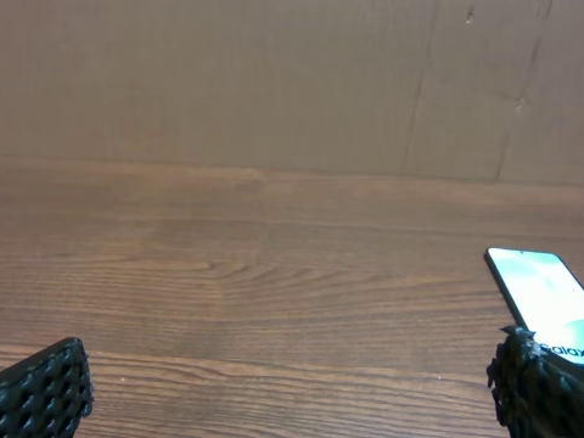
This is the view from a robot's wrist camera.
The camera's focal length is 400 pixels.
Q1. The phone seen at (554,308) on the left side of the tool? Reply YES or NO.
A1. NO

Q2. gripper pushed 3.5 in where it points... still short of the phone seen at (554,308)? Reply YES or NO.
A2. YES

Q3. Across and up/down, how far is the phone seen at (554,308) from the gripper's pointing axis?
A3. right 9.6 in, down 6.0 in

